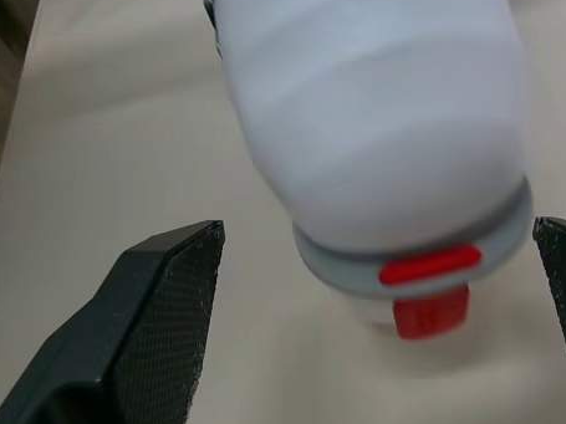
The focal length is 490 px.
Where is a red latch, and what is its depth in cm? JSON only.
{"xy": [428, 265], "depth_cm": 9.0}
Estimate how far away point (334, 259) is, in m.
0.095
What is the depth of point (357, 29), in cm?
8.0
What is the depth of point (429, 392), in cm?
11.7
